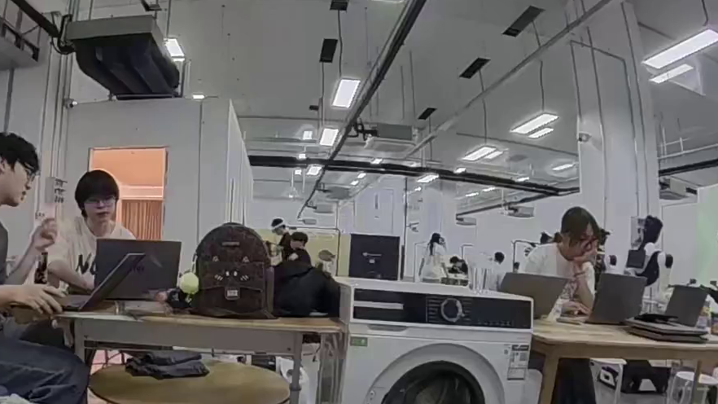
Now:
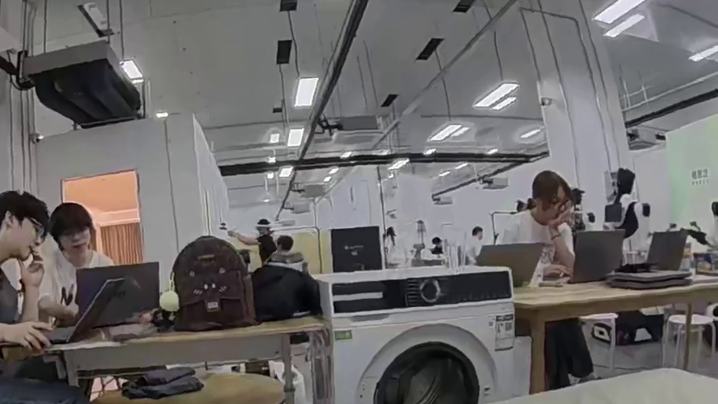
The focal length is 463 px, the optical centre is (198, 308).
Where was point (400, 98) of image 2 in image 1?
[439, 112]
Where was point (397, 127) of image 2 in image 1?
[431, 141]
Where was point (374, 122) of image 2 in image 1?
[409, 133]
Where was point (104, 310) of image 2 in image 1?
[121, 283]
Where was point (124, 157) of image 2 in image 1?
[156, 134]
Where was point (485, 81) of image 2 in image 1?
[525, 108]
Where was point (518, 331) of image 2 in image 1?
[532, 364]
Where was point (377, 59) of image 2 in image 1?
[420, 70]
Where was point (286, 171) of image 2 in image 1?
[315, 169]
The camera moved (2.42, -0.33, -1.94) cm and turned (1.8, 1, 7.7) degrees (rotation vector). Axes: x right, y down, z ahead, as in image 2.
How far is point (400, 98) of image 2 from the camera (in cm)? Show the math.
Match in image 1: (439, 112)
Lens distortion: too large to triangulate
Depth by eye ~ 775.4 cm
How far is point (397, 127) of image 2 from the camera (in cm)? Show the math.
Match in image 1: (431, 141)
Lens distortion: too large to triangulate
Depth by eye ~ 770.7 cm
